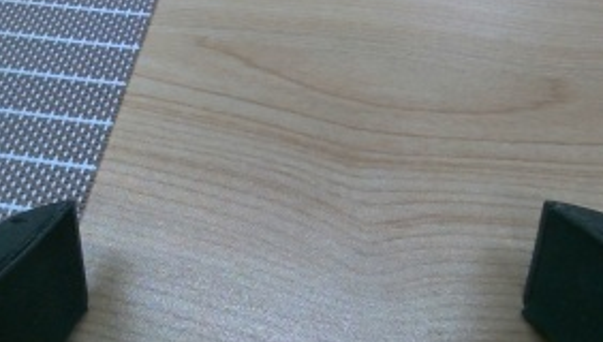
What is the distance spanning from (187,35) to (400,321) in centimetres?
9.3

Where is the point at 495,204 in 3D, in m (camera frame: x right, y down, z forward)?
(0.045, 0.008, 0.111)

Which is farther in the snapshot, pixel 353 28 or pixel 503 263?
pixel 353 28

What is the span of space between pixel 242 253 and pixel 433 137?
5.6 cm

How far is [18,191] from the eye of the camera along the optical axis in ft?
0.339

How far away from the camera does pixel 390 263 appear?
102mm

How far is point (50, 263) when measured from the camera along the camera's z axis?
0.231ft

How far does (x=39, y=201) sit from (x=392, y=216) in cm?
8.2

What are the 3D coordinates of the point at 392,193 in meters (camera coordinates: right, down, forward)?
(0.021, 0.005, 0.111)

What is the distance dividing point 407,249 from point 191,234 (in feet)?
0.158

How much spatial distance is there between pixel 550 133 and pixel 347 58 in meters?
0.055

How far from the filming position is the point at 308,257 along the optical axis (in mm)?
101

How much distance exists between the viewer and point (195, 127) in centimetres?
11.5

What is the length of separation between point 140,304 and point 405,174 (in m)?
0.067

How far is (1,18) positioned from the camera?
129mm

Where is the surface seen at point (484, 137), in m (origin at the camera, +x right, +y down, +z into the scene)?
(0.045, -0.008, 0.120)

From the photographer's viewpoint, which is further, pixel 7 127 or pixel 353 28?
pixel 353 28

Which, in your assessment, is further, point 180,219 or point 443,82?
point 443,82

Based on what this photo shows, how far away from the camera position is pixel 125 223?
0.102m

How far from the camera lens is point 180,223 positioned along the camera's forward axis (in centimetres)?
10.3

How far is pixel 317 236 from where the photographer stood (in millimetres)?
104
